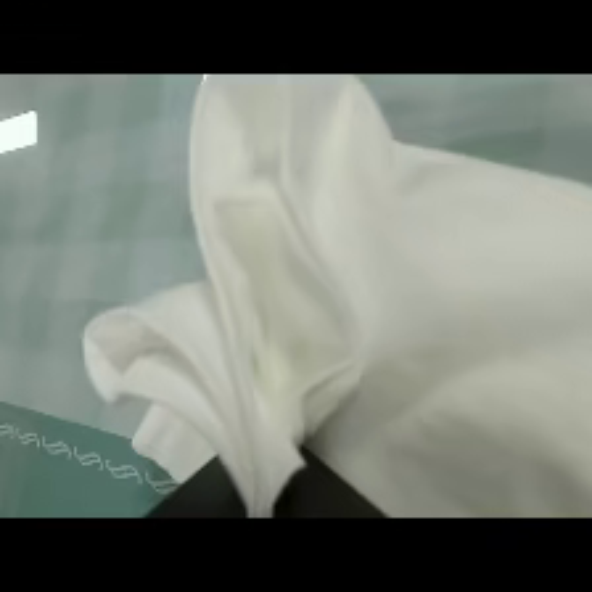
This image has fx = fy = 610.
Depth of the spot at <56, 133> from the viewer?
around 482 mm
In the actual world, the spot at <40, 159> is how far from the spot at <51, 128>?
around 27 mm
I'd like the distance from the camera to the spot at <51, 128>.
around 489 mm
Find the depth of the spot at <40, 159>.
around 492 mm
